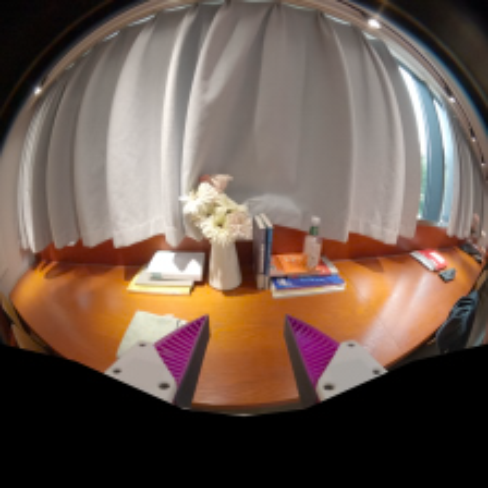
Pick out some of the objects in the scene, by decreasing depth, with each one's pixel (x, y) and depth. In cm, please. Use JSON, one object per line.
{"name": "orange book", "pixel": [293, 264], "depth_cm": 75.6}
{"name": "white book", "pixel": [166, 264], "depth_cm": 72.3}
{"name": "white book", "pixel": [144, 277], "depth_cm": 70.6}
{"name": "blue book", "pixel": [277, 282], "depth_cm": 69.0}
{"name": "white vase", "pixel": [225, 271], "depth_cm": 67.8}
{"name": "clear bottle", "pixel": [312, 247], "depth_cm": 67.8}
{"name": "yellow book", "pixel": [160, 286], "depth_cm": 67.5}
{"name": "upright book", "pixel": [258, 227], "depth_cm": 64.6}
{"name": "white flower", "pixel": [205, 192], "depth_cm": 56.2}
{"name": "white flower", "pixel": [214, 229], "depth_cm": 54.6}
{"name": "folded light green cloth", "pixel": [144, 325], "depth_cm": 49.4}

